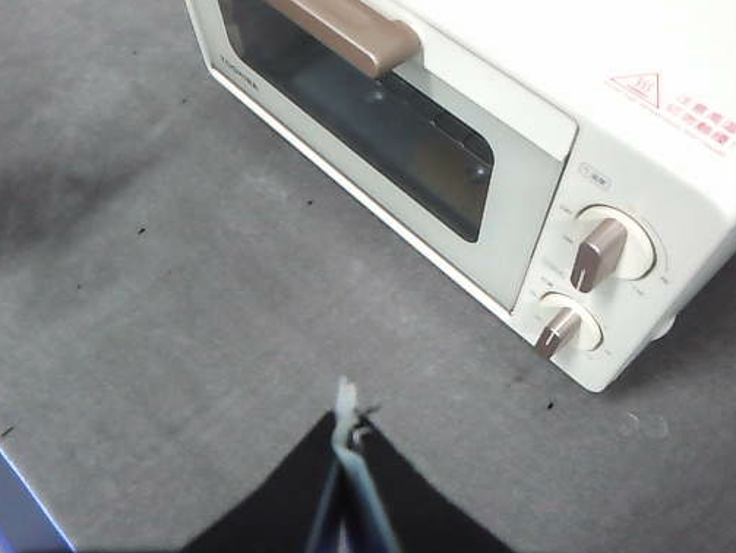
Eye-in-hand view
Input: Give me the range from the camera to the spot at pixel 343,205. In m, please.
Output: Close to 0.474 m.
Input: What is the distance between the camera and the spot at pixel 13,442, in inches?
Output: Estimated at 15.5 in.
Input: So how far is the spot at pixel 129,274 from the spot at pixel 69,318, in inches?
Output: The distance is about 1.9 in.
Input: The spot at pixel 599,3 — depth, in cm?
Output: About 27.3 cm.
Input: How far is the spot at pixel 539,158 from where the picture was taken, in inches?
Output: Close to 11.1 in.
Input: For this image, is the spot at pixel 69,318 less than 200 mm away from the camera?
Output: No.
